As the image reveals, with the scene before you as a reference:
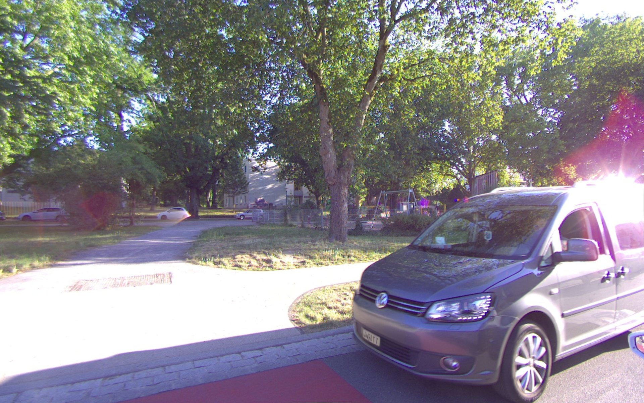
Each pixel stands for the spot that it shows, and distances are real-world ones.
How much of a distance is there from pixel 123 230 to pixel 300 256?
9546mm

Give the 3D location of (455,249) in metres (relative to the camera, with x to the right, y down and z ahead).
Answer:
(1.46, 0.48, 3.67)

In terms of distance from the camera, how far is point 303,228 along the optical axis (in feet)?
50.4

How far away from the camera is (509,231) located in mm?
4023

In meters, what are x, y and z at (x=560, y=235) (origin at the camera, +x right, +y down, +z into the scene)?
(2.37, 0.31, 3.33)

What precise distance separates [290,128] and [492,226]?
11089mm

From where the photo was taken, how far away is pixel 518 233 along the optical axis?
477cm

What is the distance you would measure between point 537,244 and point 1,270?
9245 millimetres

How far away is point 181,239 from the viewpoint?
1131 centimetres

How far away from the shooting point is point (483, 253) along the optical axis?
3389 millimetres

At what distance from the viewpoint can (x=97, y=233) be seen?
1327 cm

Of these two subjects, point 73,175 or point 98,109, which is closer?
point 73,175

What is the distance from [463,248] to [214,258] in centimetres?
630

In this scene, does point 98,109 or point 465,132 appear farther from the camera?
point 98,109

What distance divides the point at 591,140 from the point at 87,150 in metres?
25.9

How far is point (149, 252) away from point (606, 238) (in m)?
9.44

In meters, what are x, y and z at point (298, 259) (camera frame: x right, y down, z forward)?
(-0.67, 1.36, 8.51)

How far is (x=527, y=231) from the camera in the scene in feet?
17.3

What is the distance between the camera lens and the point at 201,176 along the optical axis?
93.1 ft

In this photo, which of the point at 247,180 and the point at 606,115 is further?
the point at 247,180

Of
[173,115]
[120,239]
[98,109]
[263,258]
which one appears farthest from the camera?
[98,109]

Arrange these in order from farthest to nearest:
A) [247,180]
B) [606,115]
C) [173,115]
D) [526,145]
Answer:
[247,180]
[606,115]
[526,145]
[173,115]

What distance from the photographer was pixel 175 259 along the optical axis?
7985 mm
